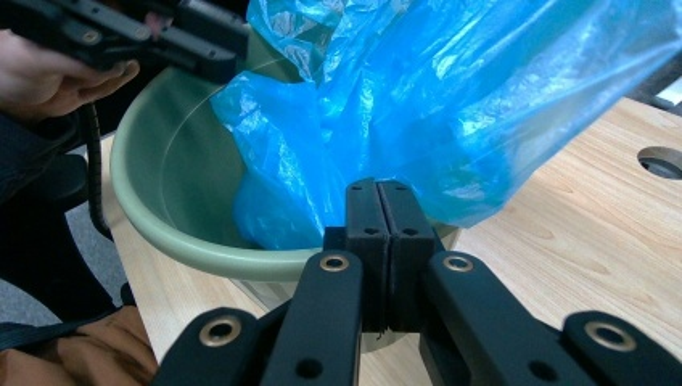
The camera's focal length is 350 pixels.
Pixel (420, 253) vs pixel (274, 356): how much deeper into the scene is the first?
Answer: 2.7 cm
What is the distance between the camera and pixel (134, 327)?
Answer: 37.1 cm
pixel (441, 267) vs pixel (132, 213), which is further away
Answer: pixel (132, 213)
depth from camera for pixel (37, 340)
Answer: 35.0 cm
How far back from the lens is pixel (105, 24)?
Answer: 17.1 cm
